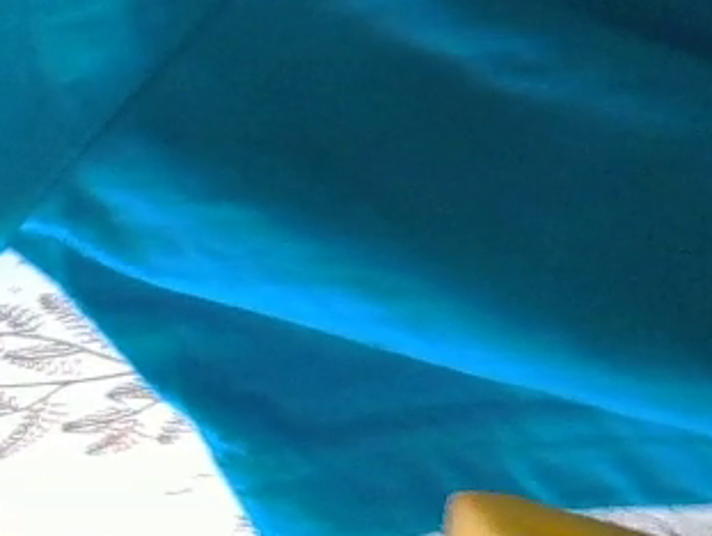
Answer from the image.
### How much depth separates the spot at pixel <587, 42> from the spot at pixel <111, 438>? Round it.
Estimated 0.04 m.

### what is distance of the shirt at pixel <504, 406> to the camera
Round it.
Approximately 0.16 m.

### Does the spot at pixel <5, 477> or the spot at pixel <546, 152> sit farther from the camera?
The spot at pixel <5, 477>.

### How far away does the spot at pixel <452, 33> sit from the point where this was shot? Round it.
It's about 0.14 m away.

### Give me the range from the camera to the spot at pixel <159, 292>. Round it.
I'd estimate 0.16 m.

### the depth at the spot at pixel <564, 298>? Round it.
Depth: 0.14 m.

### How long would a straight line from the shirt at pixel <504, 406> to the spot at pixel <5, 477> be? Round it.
The distance is about 0.10 m.

